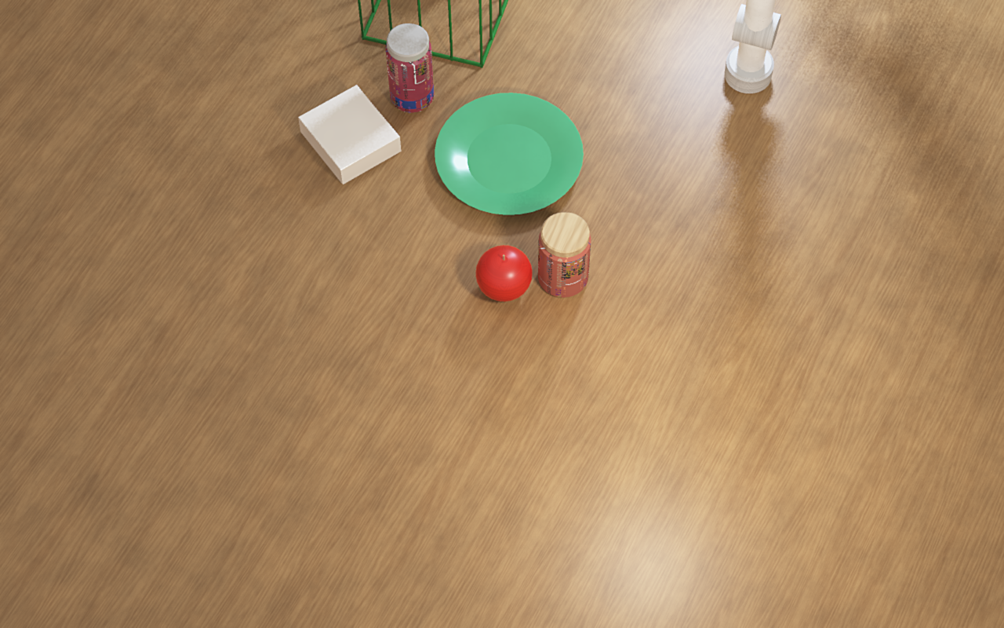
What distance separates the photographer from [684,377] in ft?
7.933

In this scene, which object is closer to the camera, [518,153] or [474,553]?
[474,553]

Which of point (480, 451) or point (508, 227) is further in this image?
point (508, 227)

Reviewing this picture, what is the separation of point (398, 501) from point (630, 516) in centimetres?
29.5

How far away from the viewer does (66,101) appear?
265.0cm

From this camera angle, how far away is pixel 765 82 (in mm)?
2638

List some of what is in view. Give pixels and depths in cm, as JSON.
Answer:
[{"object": "box", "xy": [350, 134], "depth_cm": 257.3}, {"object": "plate", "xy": [509, 153], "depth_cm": 259.5}]

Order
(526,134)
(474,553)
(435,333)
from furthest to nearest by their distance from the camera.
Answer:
1. (526,134)
2. (435,333)
3. (474,553)

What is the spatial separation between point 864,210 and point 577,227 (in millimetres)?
433

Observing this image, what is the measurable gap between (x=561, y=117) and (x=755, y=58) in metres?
0.287

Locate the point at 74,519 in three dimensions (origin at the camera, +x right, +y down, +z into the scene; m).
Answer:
(-0.541, 0.260, 2.321)

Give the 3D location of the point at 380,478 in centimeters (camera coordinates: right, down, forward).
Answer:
(-15.5, 21.0, 234.7)

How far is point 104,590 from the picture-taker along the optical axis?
2273 millimetres

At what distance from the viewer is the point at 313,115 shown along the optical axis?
259.0 centimetres

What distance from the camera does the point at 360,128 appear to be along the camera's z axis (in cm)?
257.9

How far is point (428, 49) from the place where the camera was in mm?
2548

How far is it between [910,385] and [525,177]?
602 millimetres

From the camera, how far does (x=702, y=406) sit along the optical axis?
7.864ft
